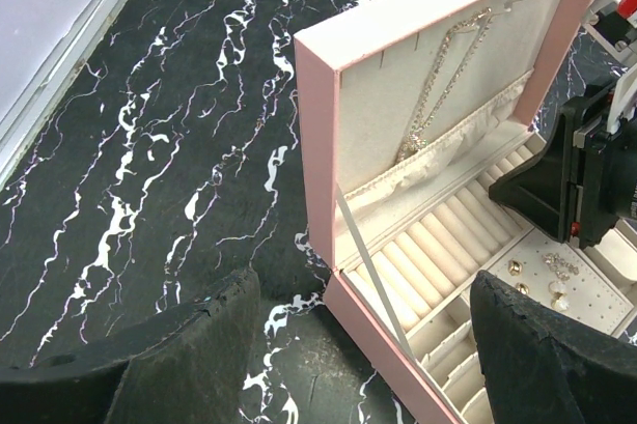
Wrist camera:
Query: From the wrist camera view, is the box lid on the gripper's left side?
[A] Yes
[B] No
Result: [B] No
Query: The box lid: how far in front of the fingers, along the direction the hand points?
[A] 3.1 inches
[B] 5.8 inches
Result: [B] 5.8 inches
